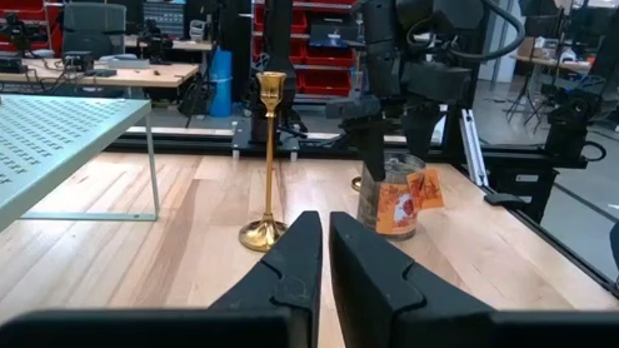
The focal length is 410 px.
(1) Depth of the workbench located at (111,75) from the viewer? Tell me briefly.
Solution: Somewhere near 199.2 centimetres.
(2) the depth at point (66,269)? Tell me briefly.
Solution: Somewhere near 39.5 centimetres.
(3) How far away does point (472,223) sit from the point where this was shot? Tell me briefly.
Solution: Around 56.4 centimetres.
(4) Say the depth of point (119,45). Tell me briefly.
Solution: 236.1 centimetres from the camera.
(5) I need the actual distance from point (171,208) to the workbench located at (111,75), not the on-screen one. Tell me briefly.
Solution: roughly 175.7 centimetres
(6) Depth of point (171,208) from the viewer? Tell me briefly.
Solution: Around 53.8 centimetres.
